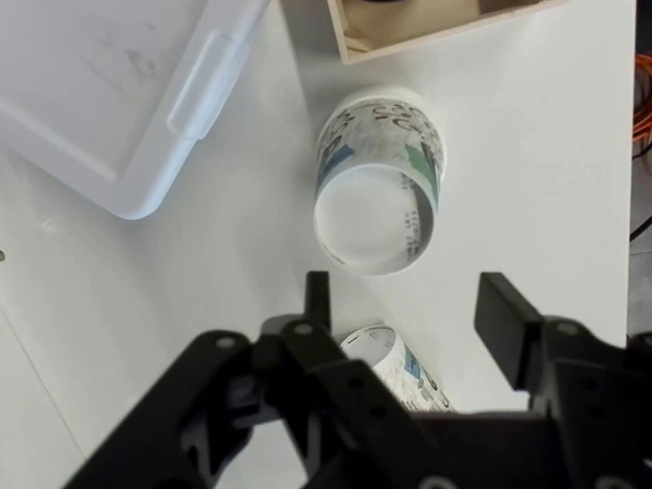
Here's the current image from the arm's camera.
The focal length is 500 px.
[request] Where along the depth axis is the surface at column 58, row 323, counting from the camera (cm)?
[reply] 50.3 cm
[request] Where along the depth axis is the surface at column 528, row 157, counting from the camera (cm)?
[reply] 38.0 cm
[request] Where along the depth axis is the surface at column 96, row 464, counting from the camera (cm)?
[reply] 8.1 cm
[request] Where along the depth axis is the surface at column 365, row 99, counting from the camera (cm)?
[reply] 35.2 cm
